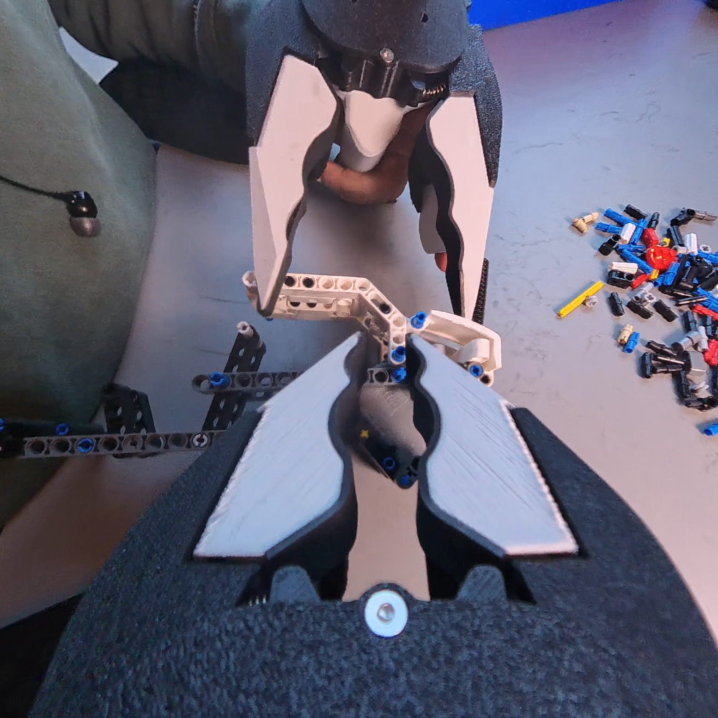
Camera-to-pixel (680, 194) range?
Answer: 26.8 centimeters
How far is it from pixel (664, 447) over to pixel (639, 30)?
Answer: 42.2 centimeters
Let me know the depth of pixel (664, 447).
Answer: 19.2 centimeters
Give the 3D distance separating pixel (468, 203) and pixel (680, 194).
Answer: 22.8 centimeters
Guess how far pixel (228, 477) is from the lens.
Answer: 7.8 centimeters
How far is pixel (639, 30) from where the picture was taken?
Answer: 35.8 centimeters
